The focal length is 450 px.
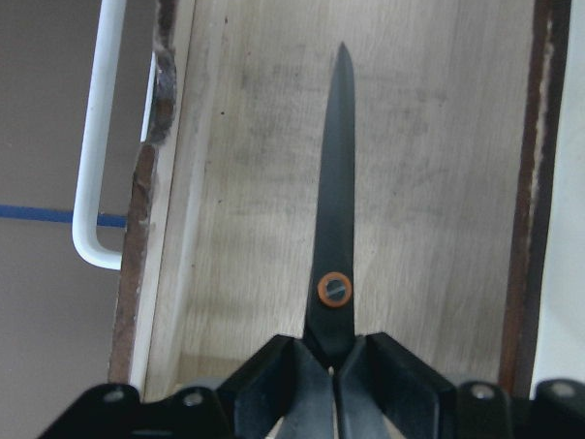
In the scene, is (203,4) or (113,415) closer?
(113,415)

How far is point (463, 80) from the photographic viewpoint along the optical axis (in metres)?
0.260

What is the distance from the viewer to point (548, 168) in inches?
7.25

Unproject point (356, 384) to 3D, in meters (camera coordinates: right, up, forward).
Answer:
(0.017, -0.044, 0.119)

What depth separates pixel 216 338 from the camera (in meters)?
0.257

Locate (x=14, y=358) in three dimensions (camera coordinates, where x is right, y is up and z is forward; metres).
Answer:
(-0.221, -0.110, 0.355)

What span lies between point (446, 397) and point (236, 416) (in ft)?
0.150

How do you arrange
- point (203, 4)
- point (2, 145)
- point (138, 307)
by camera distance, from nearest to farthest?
point (138, 307)
point (203, 4)
point (2, 145)

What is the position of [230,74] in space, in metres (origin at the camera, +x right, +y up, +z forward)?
(-0.035, 0.082, 0.255)

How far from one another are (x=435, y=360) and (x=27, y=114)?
1.155 feet

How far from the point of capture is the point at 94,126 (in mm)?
221

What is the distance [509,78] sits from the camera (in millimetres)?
263

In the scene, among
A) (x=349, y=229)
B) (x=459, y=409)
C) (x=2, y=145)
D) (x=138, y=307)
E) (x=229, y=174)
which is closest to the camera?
(x=459, y=409)

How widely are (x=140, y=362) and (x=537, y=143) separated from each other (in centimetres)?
19.8

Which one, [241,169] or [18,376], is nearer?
[241,169]

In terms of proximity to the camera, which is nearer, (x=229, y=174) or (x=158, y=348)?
(x=158, y=348)

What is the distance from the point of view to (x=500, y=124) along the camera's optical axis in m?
0.263

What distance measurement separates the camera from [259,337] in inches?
10.13

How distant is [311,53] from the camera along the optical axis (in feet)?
0.839

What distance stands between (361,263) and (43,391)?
0.930 feet

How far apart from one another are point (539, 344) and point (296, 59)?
0.622ft

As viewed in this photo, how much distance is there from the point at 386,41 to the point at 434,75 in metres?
0.034

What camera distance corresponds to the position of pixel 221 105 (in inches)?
10.01
